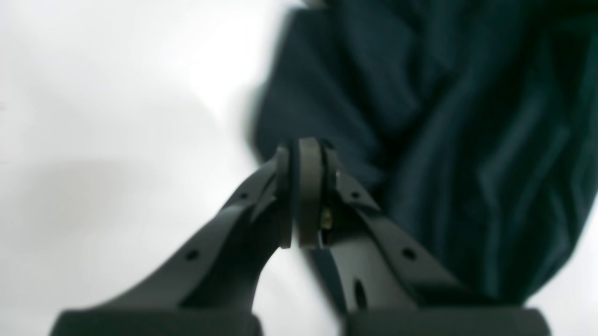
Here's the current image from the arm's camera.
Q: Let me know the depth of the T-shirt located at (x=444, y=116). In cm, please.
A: 21 cm
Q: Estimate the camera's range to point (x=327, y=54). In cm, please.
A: 21 cm
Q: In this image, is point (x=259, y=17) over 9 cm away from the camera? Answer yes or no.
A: yes
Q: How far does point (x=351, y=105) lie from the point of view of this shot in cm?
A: 21 cm
